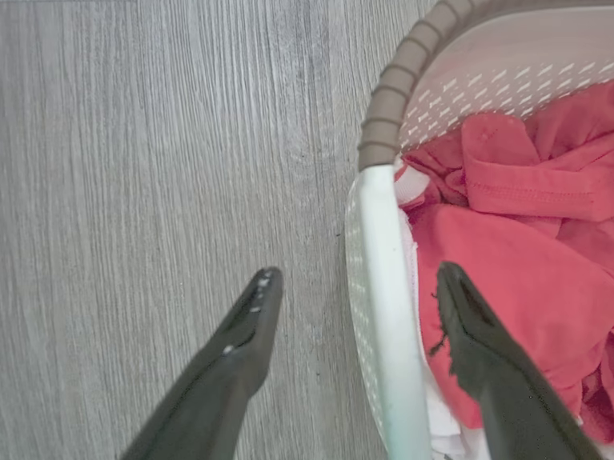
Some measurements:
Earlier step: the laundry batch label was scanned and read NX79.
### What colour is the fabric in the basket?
Pinkish red

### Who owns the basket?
Can't tell from the photo

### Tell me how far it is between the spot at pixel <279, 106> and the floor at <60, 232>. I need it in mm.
About 148 millimetres

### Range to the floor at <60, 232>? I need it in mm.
About 244 millimetres

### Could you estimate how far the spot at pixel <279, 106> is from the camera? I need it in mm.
About 258 millimetres

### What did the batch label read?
NX79

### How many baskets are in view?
There is one basket.

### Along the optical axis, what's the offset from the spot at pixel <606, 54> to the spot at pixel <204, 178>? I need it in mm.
About 92 millimetres

